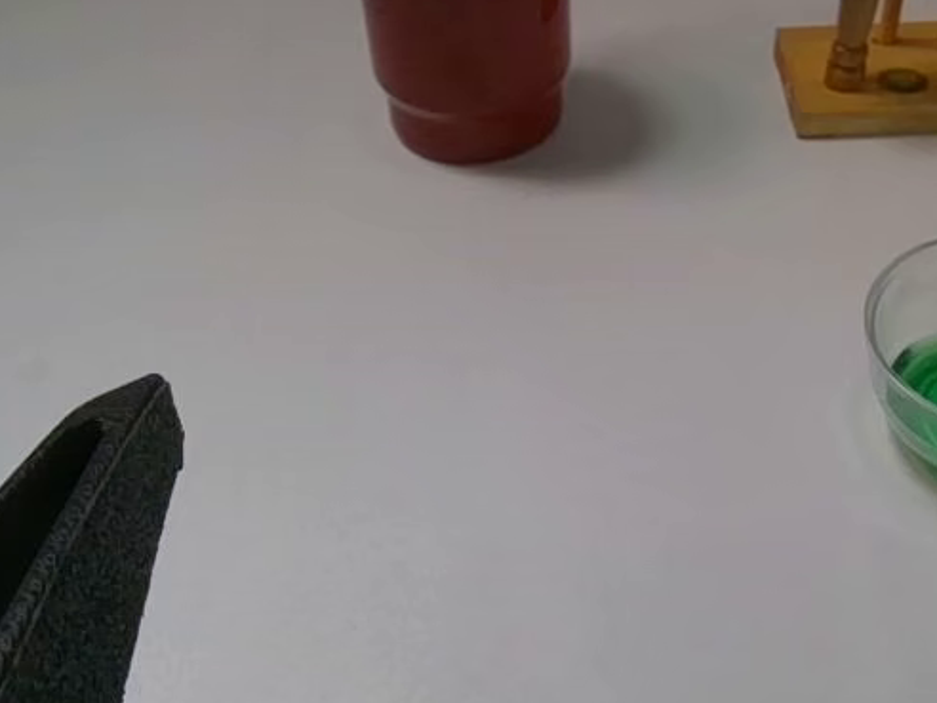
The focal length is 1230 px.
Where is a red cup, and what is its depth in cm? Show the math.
Location: (461, 2)
Edge pixels: (364, 9), (566, 9)
Size in pixels = 566 - 364 = 202 px
Physical size ≈ 7.3 cm
Distance from the camera = focal length * physical size / size in pixels = 1230 * 7.3 / 202 = 44.5 cm
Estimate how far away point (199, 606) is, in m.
0.347
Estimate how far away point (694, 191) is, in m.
0.468
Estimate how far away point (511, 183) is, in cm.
47.3
